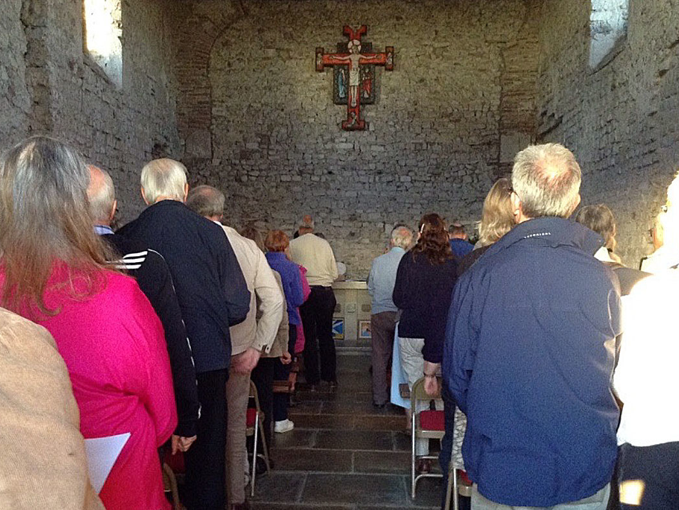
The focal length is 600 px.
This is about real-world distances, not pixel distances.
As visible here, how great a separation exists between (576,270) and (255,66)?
31.4 feet

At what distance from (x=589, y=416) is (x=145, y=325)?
115 centimetres

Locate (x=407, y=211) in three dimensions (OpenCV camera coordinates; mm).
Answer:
(1183, -757, 10581)

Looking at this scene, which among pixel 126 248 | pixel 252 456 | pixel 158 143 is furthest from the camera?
pixel 158 143

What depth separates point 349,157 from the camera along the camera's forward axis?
1055 centimetres

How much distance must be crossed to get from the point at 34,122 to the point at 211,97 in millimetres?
5364

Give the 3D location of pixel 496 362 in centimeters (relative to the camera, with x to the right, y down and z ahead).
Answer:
(42, 29, 165)

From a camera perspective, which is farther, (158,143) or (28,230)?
(158,143)

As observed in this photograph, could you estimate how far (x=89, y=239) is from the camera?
1339 millimetres

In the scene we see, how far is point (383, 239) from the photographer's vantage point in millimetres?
10577

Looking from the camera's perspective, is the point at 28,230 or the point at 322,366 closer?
the point at 28,230

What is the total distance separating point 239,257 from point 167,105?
24.5ft

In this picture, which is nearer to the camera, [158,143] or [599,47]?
[599,47]

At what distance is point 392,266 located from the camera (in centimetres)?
464

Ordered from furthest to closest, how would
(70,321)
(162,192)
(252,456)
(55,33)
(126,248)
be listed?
(55,33) → (252,456) → (162,192) → (126,248) → (70,321)

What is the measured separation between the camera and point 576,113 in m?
7.85

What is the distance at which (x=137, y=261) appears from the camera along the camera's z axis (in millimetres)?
1732

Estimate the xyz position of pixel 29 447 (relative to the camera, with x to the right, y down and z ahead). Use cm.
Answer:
(-34, 21, 64)

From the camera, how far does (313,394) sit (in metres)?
5.17

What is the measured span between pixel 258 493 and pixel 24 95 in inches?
155

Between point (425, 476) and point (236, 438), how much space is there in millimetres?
1092

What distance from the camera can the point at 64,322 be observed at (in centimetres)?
122

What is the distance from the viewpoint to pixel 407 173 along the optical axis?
415 inches
